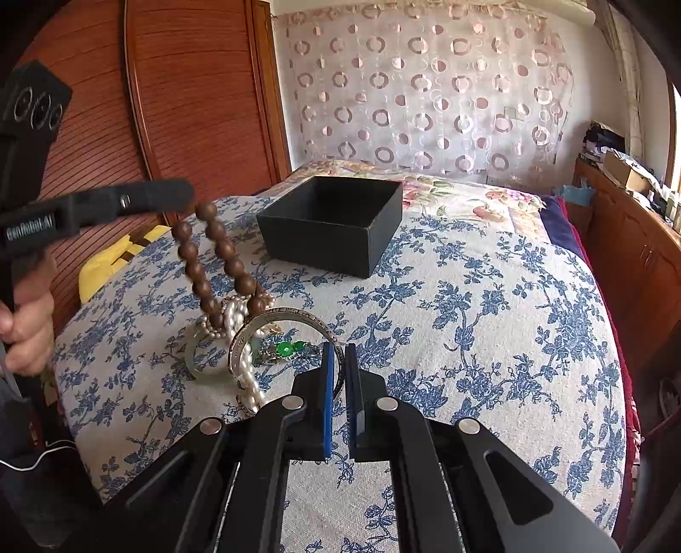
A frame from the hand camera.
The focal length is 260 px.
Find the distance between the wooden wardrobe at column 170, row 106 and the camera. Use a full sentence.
Seen from the camera, the wooden wardrobe at column 170, row 106 lies at a depth of 66.2 cm.

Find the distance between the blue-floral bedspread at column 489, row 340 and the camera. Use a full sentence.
Seen from the camera, the blue-floral bedspread at column 489, row 340 lies at a depth of 18.5 cm.

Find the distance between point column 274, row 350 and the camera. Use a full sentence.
Seen from the camera, point column 274, row 350 lies at a depth of 20.0 cm.

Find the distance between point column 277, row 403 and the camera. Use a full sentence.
Seen from the camera, point column 277, row 403 lies at a depth of 7.6 cm.

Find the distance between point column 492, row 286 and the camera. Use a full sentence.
Seen from the camera, point column 492, row 286 lies at a depth of 22.9 cm.

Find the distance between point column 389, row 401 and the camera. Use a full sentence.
Seen from the camera, point column 389, row 401 lies at a depth of 7.7 cm.

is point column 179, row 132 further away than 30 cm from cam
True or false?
true

